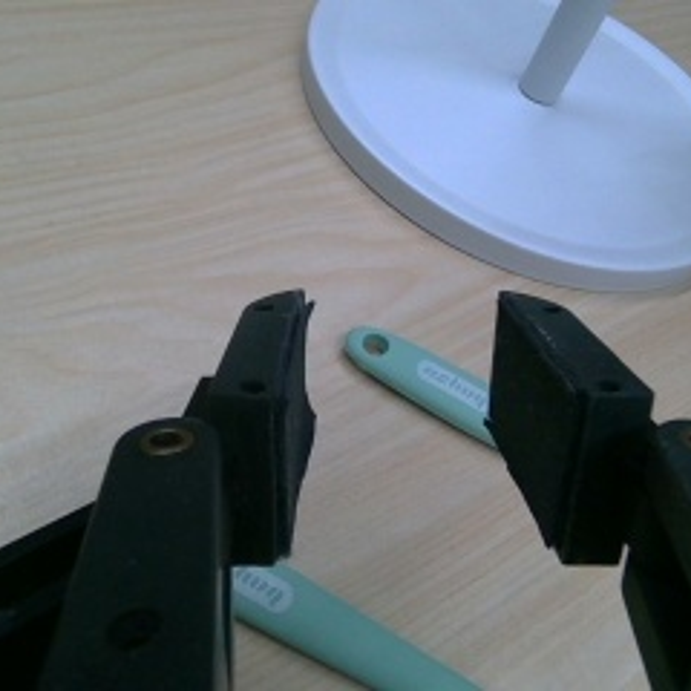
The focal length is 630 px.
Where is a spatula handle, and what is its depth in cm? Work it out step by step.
Location: (418, 378)
Edges: (414, 401), (439, 359)
Span in the image = sqrt((439 - 414)^2 + (401 - 359)^2) = 49 px
Actual span: about 1.5 cm
Depth = focal length * actual span / span in the image = 630 * 1.5 / 49 = 19.3 cm
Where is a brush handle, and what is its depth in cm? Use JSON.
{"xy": [326, 634], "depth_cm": 13.7}
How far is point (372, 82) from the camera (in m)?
0.249
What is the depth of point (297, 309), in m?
0.102
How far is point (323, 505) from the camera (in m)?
0.160
